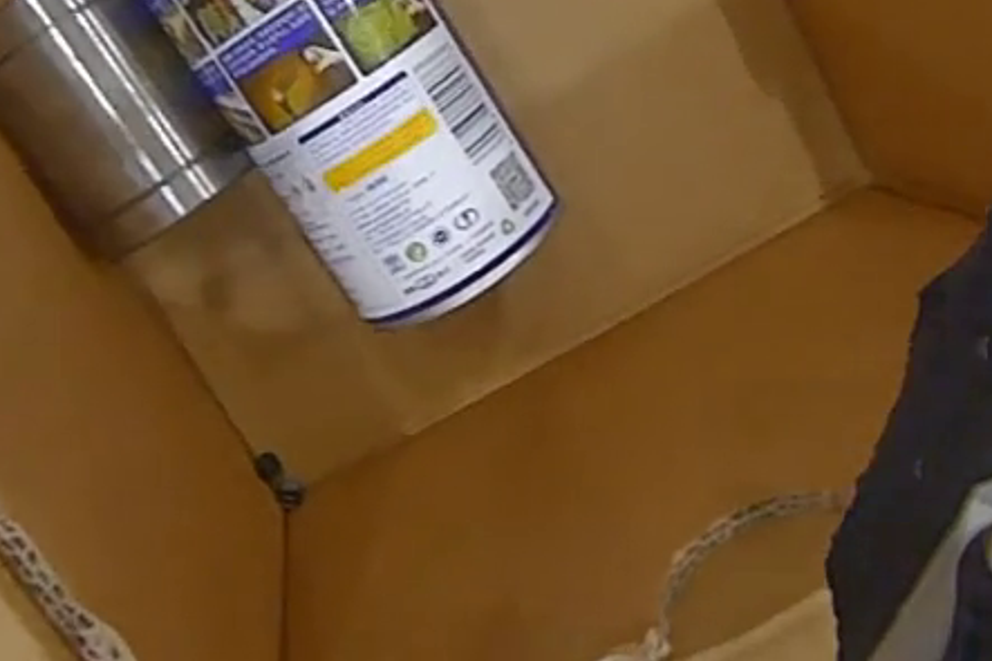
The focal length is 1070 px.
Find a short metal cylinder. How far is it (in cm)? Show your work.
Pixel: (81, 77)
Opposite edges: (25, 161), (176, 52)
Span in pixels = sqrt((176 - 25)^2 + (161 - 52)^2) = 186 px
Physical span ≈ 4.9 cm
Depth = focal length * physical span / span in pixels = 1070 * 4.9 / 186 = 28.2 cm
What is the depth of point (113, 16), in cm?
27.0
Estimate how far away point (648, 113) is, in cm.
33.6
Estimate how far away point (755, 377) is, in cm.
27.6
